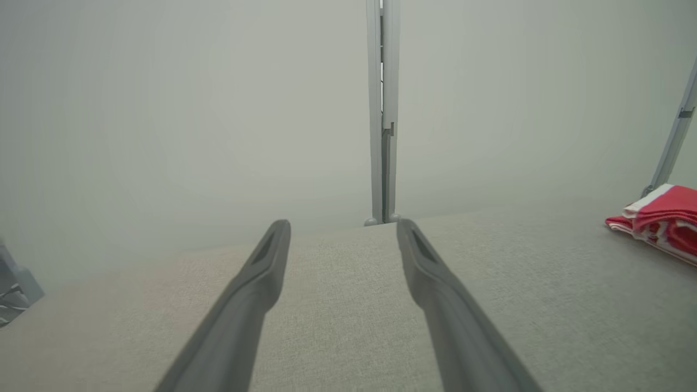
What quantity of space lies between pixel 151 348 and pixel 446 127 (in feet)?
2.301

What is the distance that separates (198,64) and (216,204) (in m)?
0.309

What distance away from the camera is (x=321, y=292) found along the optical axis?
0.304 m

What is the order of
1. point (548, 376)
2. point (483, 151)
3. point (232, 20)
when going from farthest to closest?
point (483, 151) → point (232, 20) → point (548, 376)

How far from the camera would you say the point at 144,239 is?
0.633 meters

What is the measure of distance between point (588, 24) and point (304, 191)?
0.837m

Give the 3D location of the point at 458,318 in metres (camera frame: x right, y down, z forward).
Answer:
(0.026, 0.031, 0.064)

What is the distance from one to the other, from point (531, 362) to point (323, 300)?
193 millimetres

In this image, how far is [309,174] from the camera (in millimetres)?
663

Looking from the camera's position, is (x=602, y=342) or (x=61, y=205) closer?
(x=602, y=342)

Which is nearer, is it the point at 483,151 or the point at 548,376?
the point at 548,376

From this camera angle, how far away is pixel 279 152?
2.068ft

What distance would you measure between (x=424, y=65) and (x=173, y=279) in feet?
2.123

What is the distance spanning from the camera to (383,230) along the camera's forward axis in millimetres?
438

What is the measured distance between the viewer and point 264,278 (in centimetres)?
7.4

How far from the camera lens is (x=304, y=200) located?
0.683 metres

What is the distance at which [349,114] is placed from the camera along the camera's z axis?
0.633 meters

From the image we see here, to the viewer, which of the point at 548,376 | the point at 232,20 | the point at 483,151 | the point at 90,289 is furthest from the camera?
the point at 483,151

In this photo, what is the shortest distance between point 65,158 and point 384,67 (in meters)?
0.717

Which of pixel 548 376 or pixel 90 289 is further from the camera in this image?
pixel 90 289

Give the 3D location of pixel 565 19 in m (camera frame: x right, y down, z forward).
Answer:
(0.538, -0.425, 0.630)

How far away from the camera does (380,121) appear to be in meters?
0.669

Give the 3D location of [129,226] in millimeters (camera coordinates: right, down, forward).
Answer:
(-509, 83, 614)
